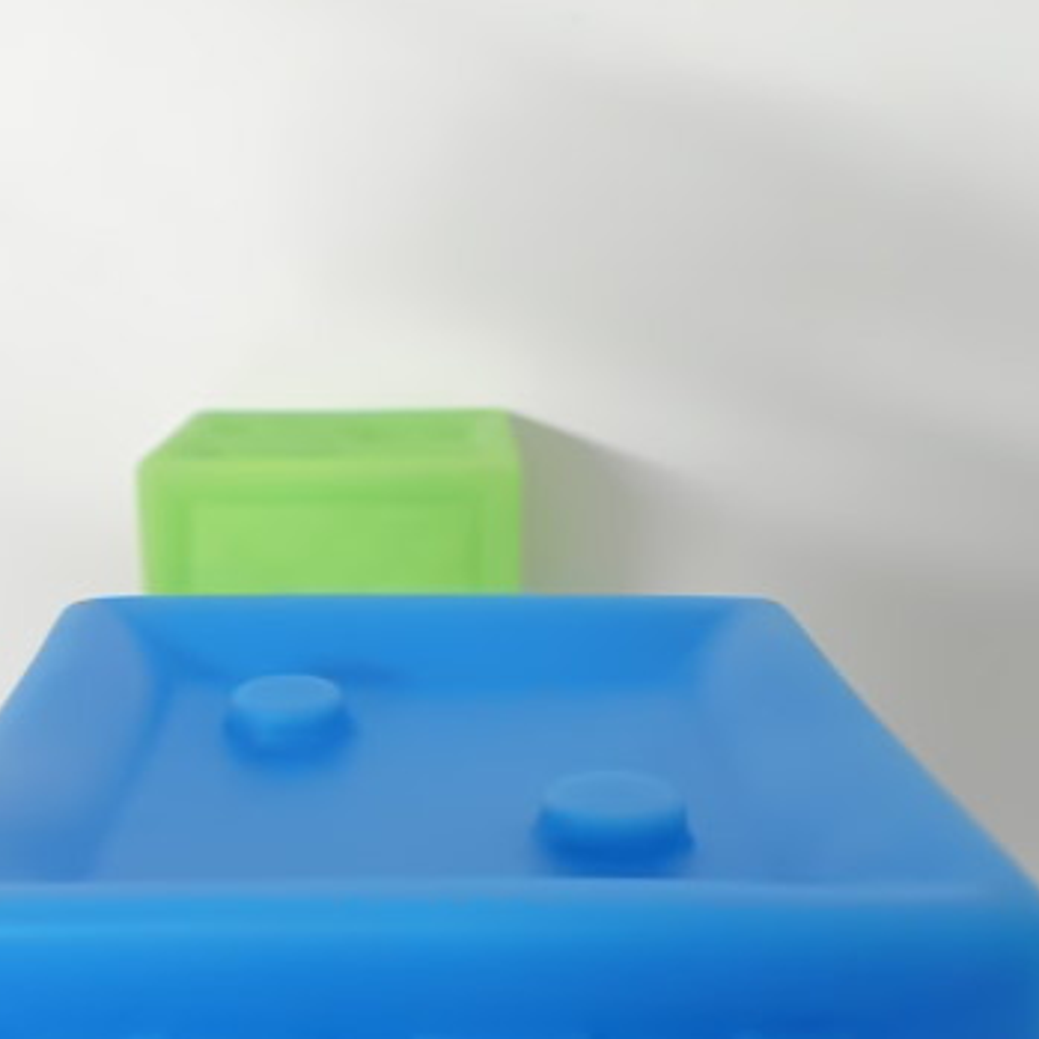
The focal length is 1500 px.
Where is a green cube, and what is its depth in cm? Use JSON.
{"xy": [400, 501], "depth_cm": 21.0}
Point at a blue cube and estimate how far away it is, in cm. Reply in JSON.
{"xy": [346, 963], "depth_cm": 7.1}
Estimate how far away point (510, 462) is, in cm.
21.1
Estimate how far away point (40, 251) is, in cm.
24.9
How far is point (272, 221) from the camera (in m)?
0.247
